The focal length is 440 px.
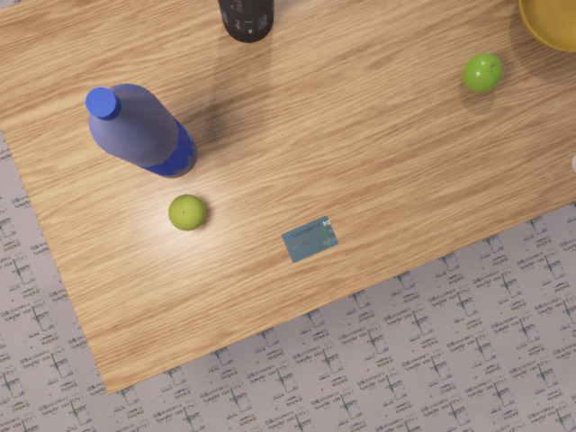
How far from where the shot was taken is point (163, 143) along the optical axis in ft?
1.75

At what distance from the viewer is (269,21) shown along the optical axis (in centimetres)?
71.3

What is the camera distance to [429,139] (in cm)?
76.2

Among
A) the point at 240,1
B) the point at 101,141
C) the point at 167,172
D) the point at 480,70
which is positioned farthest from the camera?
the point at 480,70

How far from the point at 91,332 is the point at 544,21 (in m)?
0.95

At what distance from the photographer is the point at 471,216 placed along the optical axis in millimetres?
762

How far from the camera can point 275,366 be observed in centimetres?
153.3

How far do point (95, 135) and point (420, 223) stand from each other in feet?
1.74

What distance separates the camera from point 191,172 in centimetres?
74.5

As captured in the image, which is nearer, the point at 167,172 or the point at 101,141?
the point at 101,141

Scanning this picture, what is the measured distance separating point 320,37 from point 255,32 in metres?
0.12

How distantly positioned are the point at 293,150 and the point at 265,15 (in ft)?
0.71

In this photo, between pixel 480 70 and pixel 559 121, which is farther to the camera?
pixel 559 121

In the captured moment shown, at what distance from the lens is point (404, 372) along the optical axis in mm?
1550

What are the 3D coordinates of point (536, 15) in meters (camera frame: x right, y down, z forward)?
(0.438, -0.352, 0.769)

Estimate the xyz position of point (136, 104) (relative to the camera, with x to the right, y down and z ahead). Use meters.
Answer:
(-0.165, -0.121, 0.476)

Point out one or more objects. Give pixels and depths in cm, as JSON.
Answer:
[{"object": "card", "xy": [310, 238], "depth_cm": 75.0}, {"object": "bottle", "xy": [139, 130], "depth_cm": 48.5}]

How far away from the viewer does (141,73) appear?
745mm
